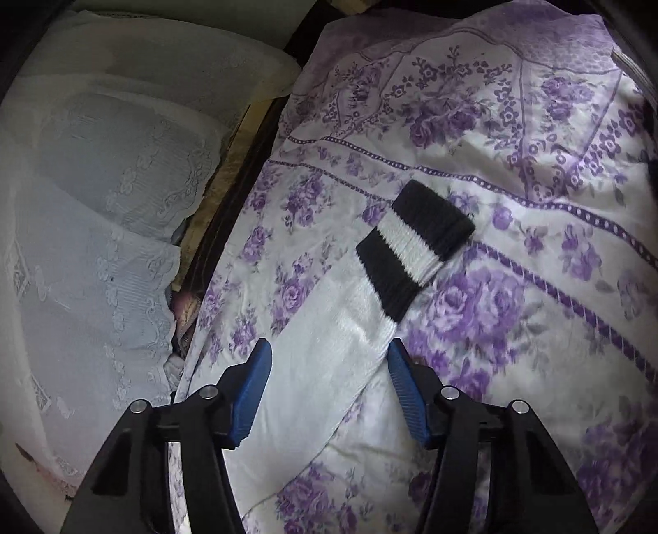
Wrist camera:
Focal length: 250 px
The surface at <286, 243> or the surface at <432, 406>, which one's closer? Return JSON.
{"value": "surface at <432, 406>"}
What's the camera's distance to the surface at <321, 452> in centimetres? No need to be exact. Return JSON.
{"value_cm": 13}
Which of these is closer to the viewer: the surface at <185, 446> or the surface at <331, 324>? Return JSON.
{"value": "surface at <185, 446>"}
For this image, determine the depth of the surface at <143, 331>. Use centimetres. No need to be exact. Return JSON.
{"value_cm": 44}
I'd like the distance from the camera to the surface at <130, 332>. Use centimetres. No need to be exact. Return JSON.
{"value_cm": 43}
